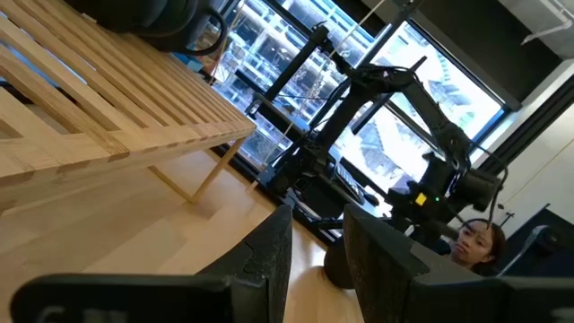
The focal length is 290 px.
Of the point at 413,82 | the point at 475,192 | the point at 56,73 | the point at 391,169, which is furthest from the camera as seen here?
the point at 391,169

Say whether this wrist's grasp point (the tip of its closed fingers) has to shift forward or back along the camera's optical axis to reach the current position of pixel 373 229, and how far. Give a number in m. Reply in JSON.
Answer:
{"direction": "back", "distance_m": 0.027}

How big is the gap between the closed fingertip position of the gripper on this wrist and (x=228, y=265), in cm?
5.3

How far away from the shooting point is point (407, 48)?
3080mm

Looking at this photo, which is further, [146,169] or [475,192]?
[475,192]

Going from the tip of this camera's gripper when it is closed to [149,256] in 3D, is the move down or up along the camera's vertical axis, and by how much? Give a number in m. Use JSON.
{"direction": "down", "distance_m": 0.086}

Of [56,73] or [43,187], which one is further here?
[56,73]

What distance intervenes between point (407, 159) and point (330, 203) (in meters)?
2.425

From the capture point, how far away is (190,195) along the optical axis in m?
0.488

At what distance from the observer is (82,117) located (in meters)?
0.142

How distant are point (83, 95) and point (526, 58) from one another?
3.855 m

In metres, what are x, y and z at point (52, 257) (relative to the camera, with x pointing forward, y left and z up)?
(0.255, 0.210, -0.082)

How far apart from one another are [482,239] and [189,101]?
1.182 meters

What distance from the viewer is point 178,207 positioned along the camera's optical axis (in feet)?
1.466

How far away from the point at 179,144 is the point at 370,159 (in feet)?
11.034

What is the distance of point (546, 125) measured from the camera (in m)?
0.635

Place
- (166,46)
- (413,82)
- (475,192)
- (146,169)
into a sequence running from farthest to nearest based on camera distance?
1. (413,82)
2. (475,192)
3. (146,169)
4. (166,46)

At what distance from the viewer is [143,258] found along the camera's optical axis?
1.062 feet

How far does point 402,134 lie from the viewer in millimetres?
3311

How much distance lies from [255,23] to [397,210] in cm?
287.4

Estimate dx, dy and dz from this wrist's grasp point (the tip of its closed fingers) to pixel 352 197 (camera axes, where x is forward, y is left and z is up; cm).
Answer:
(114.9, -26.0, -12.4)

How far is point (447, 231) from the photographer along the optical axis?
0.538m

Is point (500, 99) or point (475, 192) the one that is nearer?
point (475, 192)

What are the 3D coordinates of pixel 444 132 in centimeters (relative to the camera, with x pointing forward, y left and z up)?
(60.4, -32.4, 6.8)

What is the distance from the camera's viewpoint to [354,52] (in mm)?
3100

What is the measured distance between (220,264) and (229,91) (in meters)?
3.227

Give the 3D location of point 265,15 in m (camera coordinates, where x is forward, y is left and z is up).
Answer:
(2.945, 0.250, 1.518)
